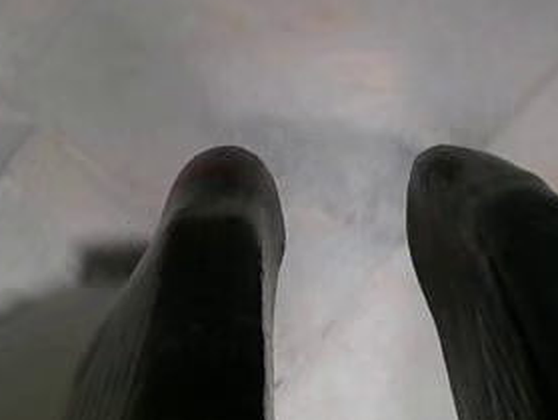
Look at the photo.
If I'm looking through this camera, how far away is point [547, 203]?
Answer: It's 8.9 centimeters away.
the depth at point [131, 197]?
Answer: 64.4 centimeters.
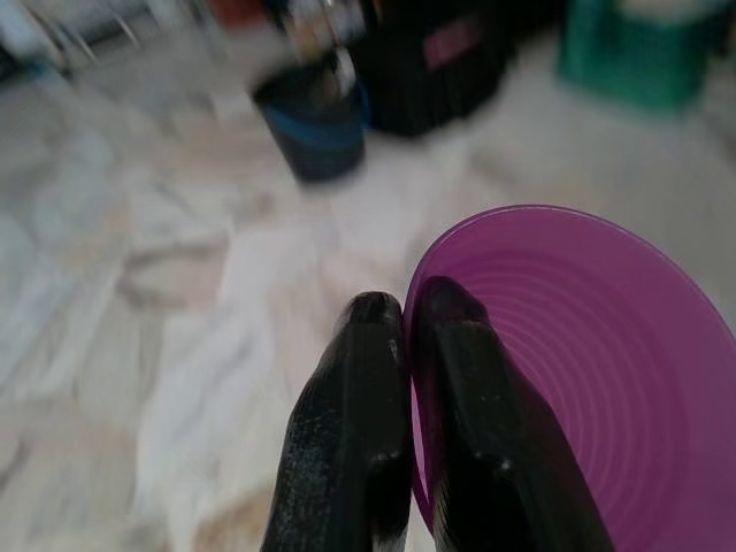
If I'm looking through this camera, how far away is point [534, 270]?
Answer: It's 13.1 centimeters away.
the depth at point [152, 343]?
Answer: 112.8 centimeters.
